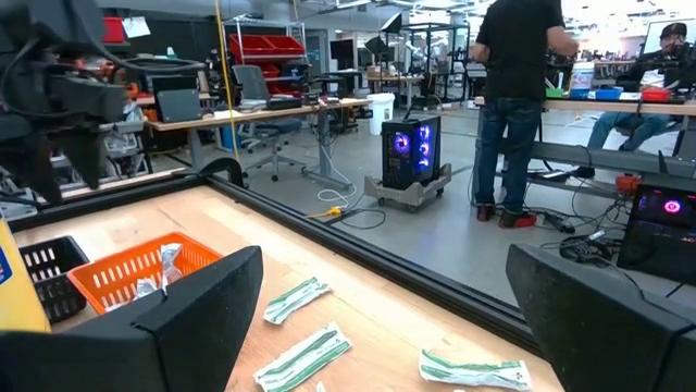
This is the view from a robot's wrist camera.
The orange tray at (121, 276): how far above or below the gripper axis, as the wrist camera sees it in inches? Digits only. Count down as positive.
6.0

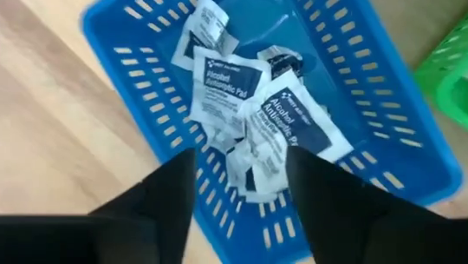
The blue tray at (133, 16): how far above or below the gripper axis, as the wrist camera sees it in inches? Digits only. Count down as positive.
-2.0

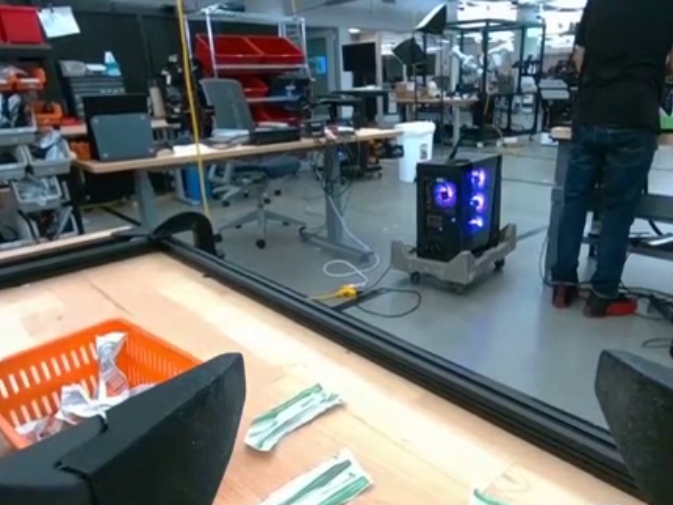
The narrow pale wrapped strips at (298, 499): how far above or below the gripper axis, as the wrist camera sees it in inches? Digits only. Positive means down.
7.1

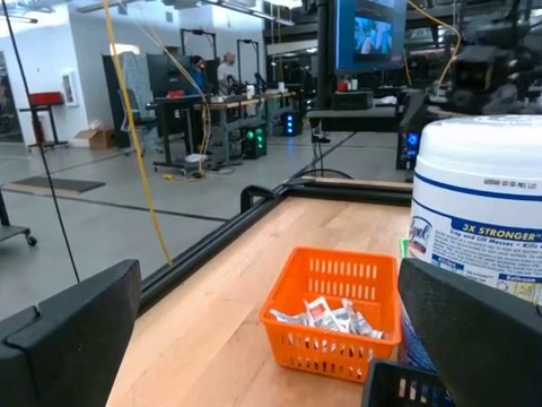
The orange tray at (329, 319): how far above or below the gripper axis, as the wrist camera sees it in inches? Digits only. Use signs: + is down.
6.6

